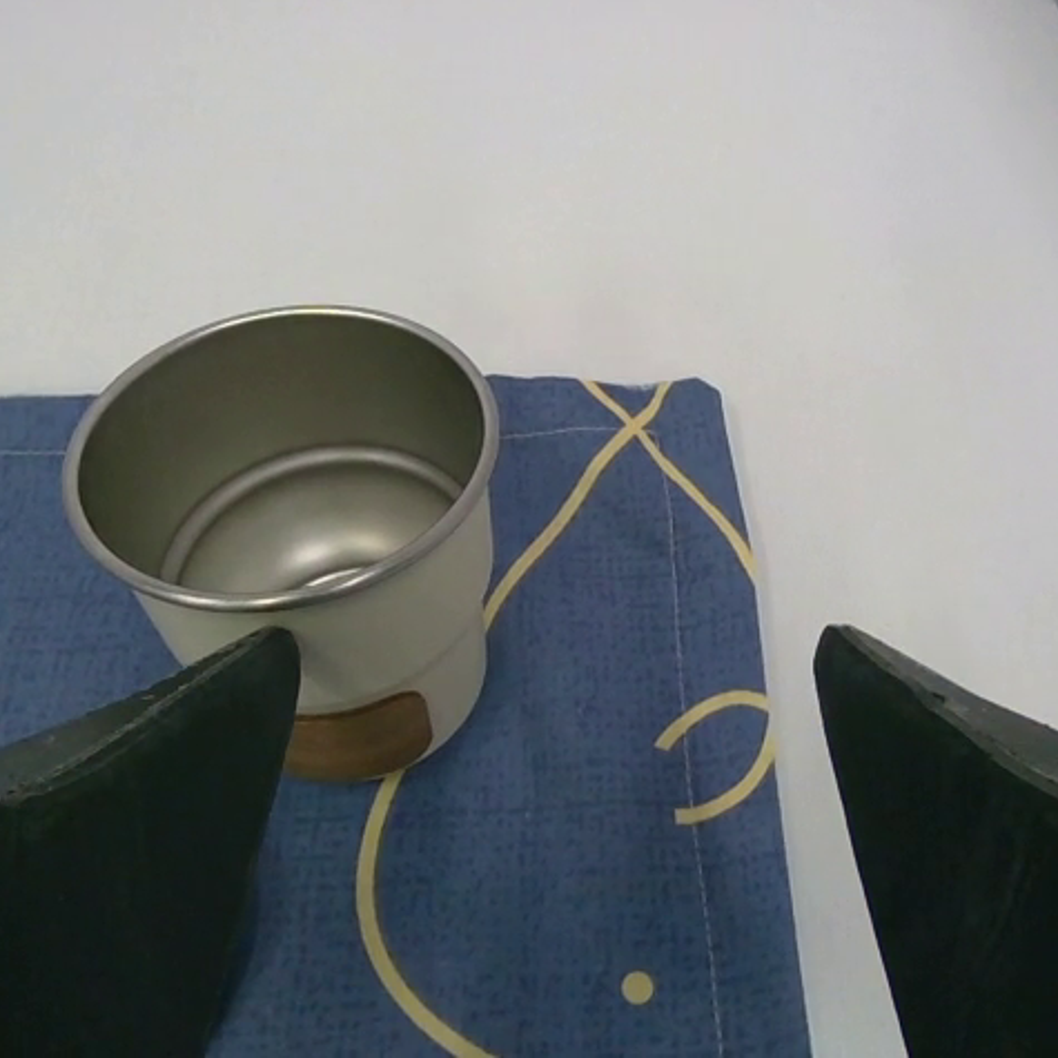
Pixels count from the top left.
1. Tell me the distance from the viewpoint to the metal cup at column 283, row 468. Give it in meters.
~0.190 m
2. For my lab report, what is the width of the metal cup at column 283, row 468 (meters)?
~0.073 m
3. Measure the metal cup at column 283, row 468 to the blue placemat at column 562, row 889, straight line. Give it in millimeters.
~113 mm
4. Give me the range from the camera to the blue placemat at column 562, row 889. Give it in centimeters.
~19.9 cm
